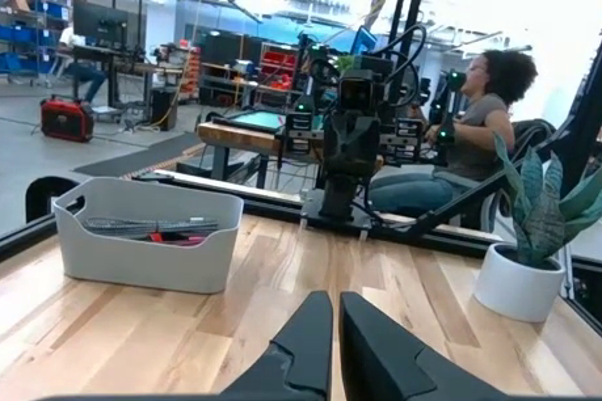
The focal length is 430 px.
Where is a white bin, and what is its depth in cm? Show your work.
Position in the image: (106, 260)
Edge pixels: (58, 223), (234, 245)
Apparent size = √((234 - 58)² + (245 - 223)²) = 177 px
True size ≈ 18.2 cm
Distance = focal length × true size / apparent size = 430 × 18.2 / 177 = 44.2 cm
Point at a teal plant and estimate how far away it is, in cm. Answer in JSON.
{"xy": [552, 218], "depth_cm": 51.2}
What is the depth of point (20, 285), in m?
0.434
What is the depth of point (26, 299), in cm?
41.3
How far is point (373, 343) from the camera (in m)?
0.075
